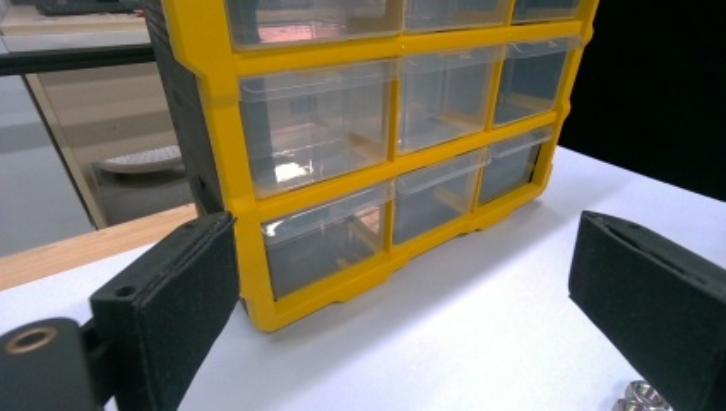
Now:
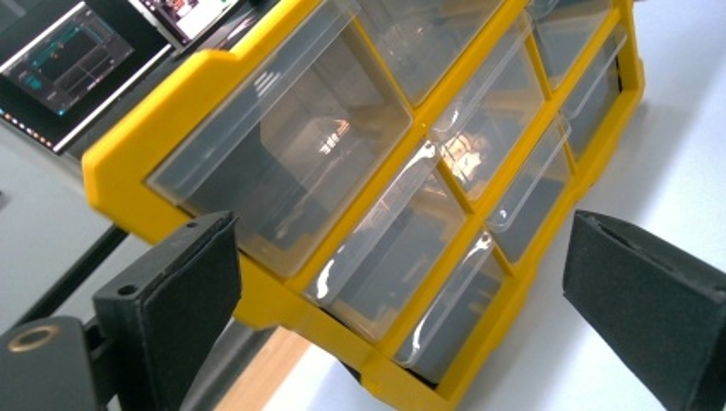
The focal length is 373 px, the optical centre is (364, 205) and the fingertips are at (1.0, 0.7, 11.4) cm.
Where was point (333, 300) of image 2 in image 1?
[253, 104]
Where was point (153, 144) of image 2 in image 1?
out of view
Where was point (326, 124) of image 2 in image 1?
out of view
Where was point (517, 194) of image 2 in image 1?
[430, 177]
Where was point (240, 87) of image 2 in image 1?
out of view
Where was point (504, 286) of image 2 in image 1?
[375, 257]
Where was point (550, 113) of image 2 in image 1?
[483, 140]
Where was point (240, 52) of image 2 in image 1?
out of view
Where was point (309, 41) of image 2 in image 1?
out of view
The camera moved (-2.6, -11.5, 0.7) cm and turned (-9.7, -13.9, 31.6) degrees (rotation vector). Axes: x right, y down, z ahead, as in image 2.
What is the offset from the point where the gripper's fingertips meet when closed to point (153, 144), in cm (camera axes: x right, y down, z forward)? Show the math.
Match in image 1: out of view, so can't triangulate
Depth ≈ 13.5 cm
Right of the camera = (x - centre x) × depth / focal length = (153 - 364) × 13.5 / 373 = -7.6 cm
Down from the camera = (y - centre y) × depth / focal length = (144 - 205) × 13.5 / 373 = -2.2 cm
From the fingertips = (right, down, depth) - fingertips = (-7.6, -2.2, 13.5) - (1.0, 0.7, 11.4) = (-8.6, -2.9, 2.1) cm
Would closing now pinch that exact spot? no
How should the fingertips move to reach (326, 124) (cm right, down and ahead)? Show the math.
Match in image 1: out of view, so can't triangulate
Depth ≈ 18.9 cm
Right of the camera = (x - centre x) × depth / focal length = (326 - 364) × 18.9 / 373 = -1.9 cm
Down from the camera = (y - centre y) × depth / focal length = (124 - 205) × 18.9 / 373 = -4.1 cm
From the fingertips = (right, down, depth) - fingertips = (-1.9, -4.1, 18.9) - (1.0, 0.7, 11.4) = (-2.9, -4.8, 7.5) cm
Would closing now pinch that exact spot? no
